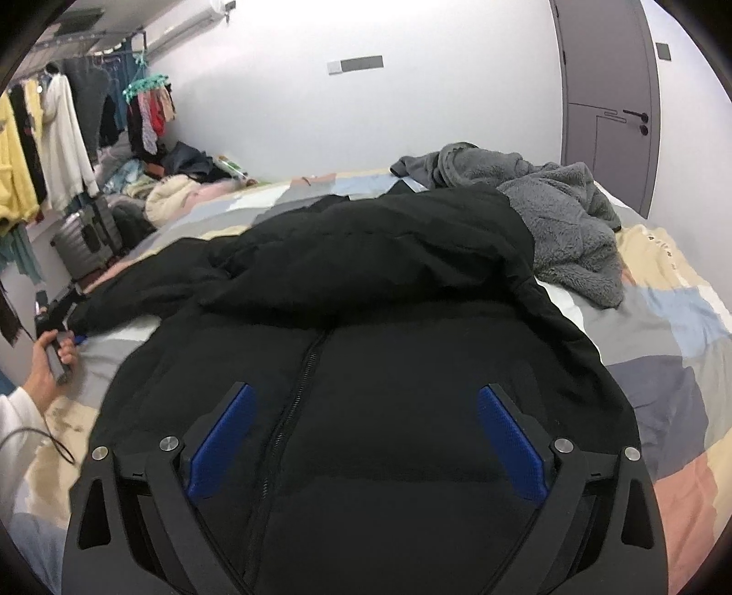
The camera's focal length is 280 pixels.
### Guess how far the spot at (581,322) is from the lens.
26.2 centimetres.

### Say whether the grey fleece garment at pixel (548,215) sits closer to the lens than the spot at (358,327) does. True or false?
False.

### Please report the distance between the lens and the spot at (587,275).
28.6 centimetres.

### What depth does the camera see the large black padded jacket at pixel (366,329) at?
25.8 centimetres.

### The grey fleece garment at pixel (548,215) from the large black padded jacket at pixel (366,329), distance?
31.4 centimetres.

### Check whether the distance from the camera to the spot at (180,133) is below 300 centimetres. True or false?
True.

